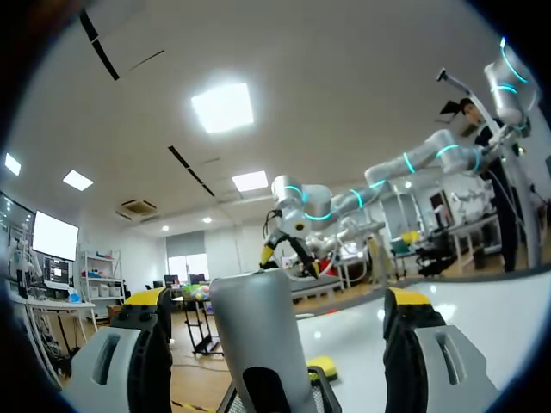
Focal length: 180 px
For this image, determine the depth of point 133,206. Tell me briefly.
Somewhere near 310 cm.
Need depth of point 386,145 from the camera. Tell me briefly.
About 298 cm.
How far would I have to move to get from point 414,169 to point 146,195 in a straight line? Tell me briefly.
399 cm
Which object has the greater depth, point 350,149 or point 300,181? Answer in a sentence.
Point 300,181 lies farther out.
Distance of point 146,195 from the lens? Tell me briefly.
293 cm from the camera.
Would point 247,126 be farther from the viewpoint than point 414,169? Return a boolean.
true
